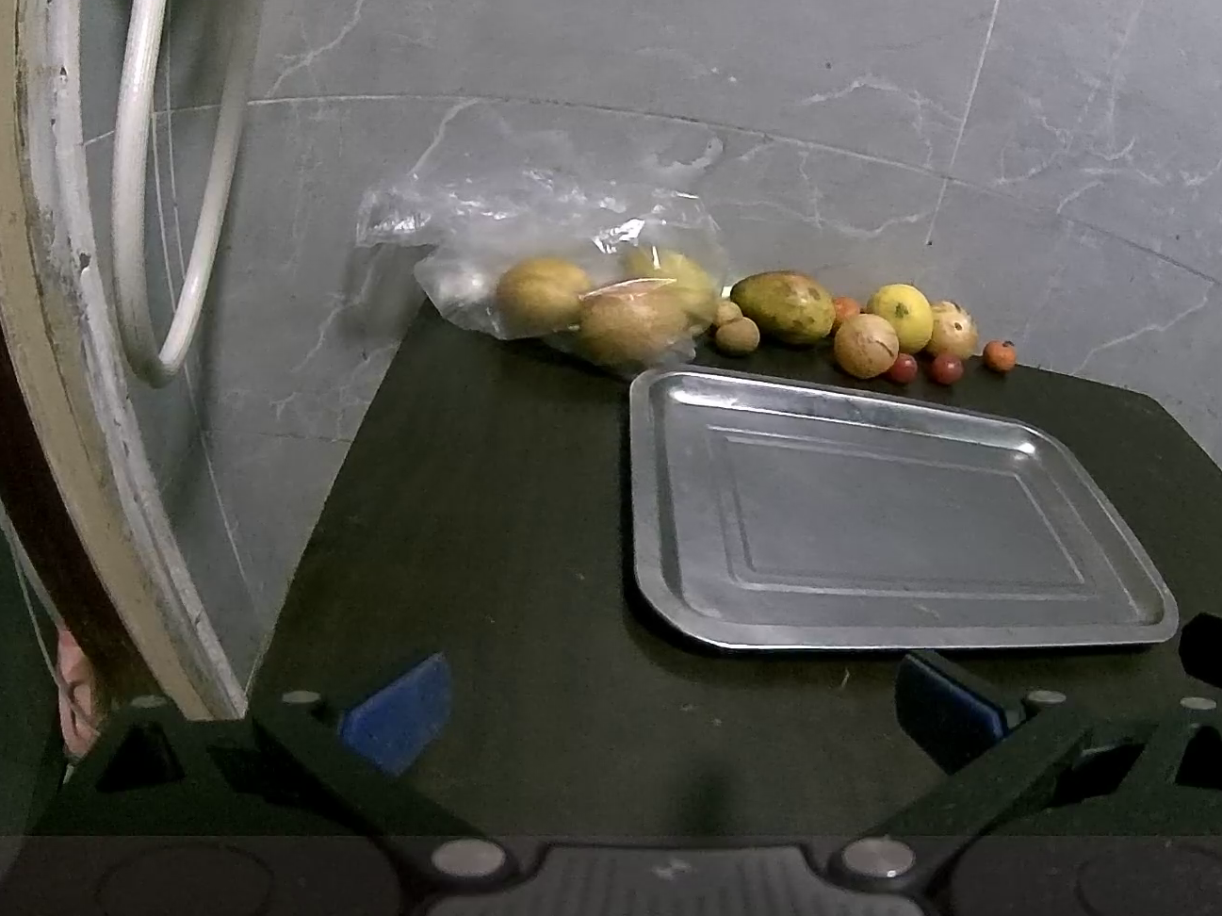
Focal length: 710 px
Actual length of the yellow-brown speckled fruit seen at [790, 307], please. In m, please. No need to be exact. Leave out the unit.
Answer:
0.07
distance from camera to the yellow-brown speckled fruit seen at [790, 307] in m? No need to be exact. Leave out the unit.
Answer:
0.47
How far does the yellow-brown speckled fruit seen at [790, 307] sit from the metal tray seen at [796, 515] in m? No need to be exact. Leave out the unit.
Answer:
0.17
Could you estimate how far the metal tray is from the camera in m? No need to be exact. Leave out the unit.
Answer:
0.38
